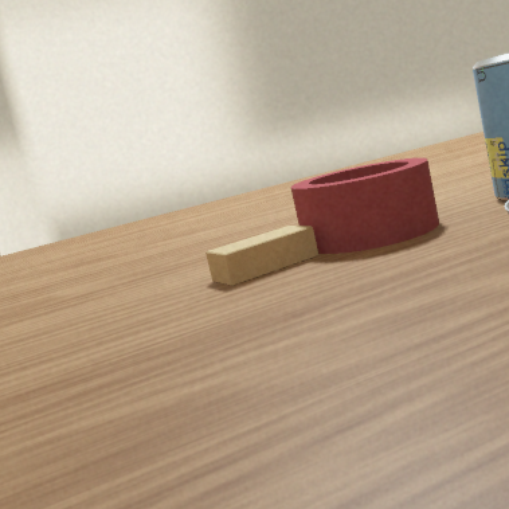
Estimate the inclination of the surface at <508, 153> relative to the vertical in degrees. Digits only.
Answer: 0
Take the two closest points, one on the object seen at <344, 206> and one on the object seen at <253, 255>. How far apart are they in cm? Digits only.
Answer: 0.4
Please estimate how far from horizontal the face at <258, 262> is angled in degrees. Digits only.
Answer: 90
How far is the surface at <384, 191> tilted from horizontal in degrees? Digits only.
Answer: 90
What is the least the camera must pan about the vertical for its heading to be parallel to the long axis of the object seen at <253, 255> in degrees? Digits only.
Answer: 63
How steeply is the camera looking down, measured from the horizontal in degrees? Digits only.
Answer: 11
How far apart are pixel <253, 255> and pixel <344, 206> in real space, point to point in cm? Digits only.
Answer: 7.1
